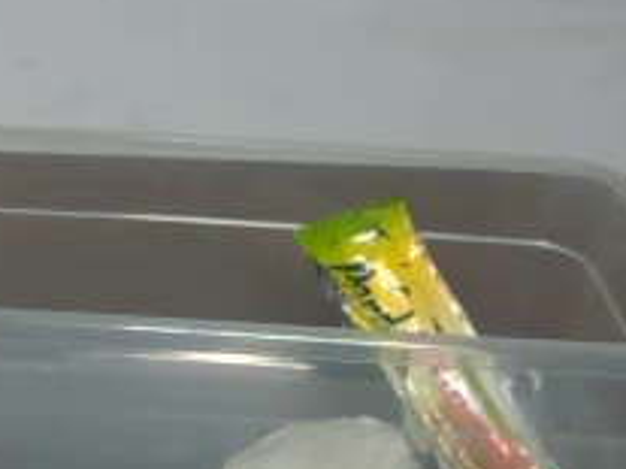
Is distance camera to pixel 331,74 smaller than 140 centimetres?
(A) No (B) Yes
B
What's the z-distance of pixel 37,158 from the camera?
(A) 37.5 centimetres (B) 66.9 centimetres
A
Checking: how far is pixel 158,304 from pixel 77,146?
(A) 3.6 centimetres (B) 7.2 centimetres
B
In the actual world, pixel 539,422 is how far from pixel 219,340?
(A) 9.6 centimetres (B) 5.0 centimetres
A
